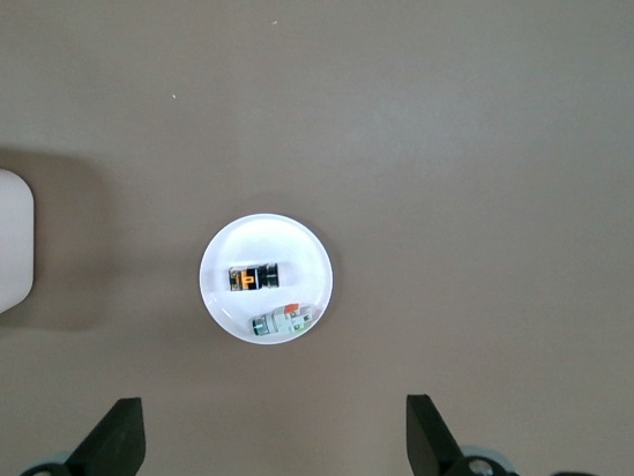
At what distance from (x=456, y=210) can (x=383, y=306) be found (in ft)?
0.548

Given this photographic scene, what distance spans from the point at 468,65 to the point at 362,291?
336mm

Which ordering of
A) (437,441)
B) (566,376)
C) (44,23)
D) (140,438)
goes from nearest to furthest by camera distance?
(437,441) < (140,438) < (44,23) < (566,376)

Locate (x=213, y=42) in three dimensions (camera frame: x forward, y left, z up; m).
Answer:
(0.595, 0.140, 0.263)

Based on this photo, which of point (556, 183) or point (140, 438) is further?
point (556, 183)

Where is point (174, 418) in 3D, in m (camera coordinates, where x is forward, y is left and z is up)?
(0.660, 0.213, -0.272)

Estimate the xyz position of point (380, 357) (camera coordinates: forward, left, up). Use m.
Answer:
(0.646, -0.091, -0.173)

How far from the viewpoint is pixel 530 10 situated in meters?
0.588

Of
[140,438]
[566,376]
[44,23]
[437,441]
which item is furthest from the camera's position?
[566,376]

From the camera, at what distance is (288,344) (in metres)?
0.644

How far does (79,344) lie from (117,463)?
23.85 inches

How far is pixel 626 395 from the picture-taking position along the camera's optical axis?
0.649 metres

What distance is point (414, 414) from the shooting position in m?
0.141

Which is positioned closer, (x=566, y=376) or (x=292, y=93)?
(x=292, y=93)

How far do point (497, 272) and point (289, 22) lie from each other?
1.451 feet

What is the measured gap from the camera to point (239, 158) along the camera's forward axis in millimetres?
614

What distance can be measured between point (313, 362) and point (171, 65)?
0.459 metres

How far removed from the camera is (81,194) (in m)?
0.621

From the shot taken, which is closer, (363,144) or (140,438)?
(140,438)

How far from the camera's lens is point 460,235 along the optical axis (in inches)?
24.55

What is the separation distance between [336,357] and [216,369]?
0.581ft

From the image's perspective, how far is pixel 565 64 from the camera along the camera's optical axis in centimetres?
59.5

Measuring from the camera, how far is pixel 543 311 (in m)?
0.636
